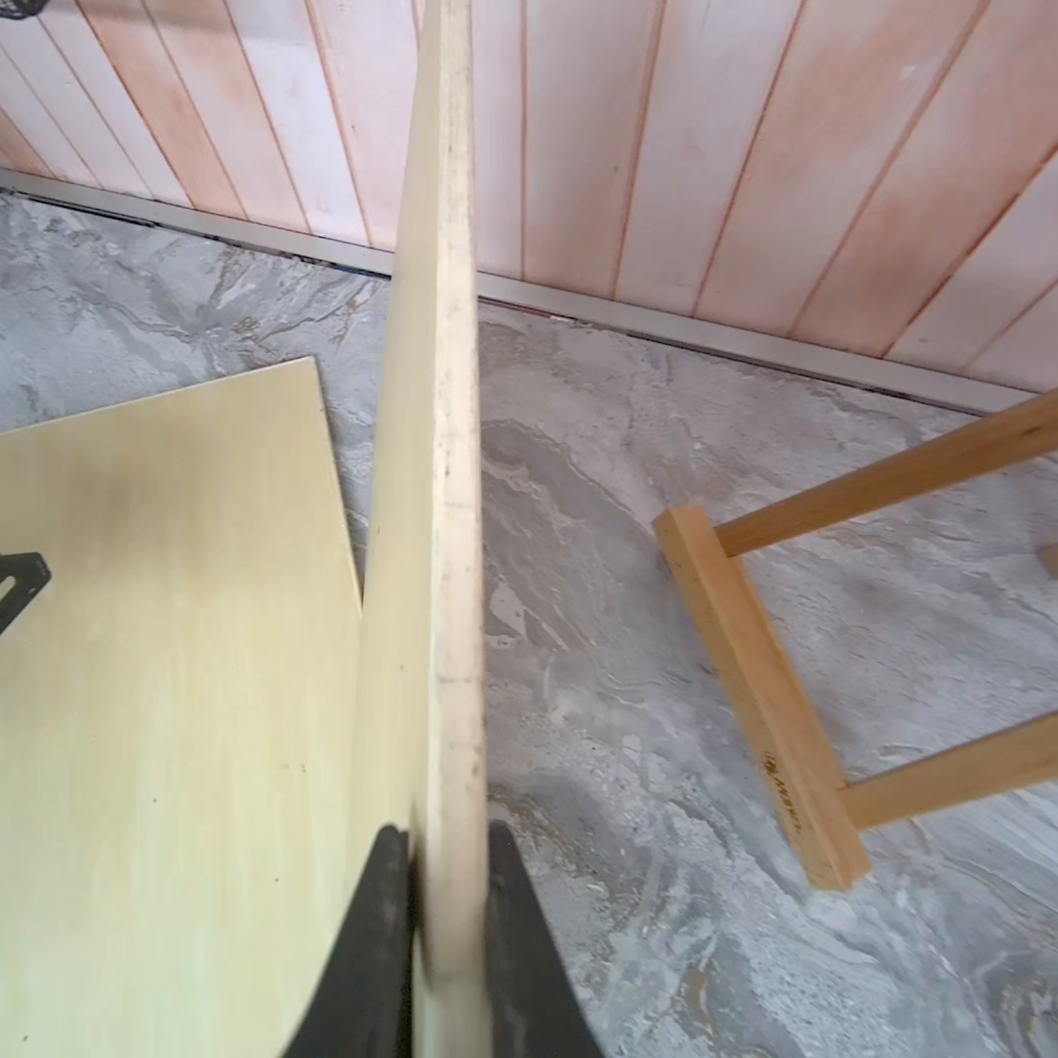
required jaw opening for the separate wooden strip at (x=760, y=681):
1.5 inches.
